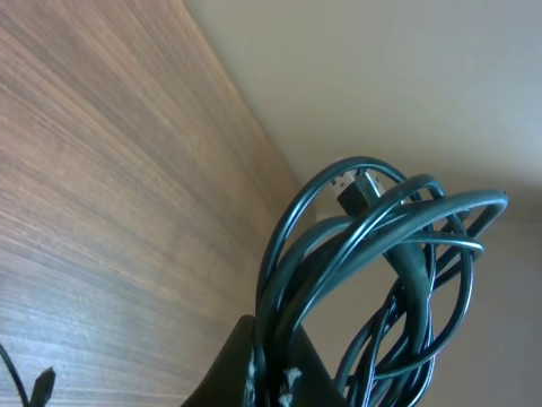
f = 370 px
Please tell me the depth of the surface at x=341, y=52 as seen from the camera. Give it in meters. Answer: Approx. 0.557 m
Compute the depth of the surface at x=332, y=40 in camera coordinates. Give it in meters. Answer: Approx. 0.539 m
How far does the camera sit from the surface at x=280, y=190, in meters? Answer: Approx. 0.838 m
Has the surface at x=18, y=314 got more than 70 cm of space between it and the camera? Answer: No
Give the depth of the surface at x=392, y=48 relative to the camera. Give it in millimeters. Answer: Approx. 529 mm
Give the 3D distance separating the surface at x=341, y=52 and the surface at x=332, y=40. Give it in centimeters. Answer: Approx. 2.7 cm
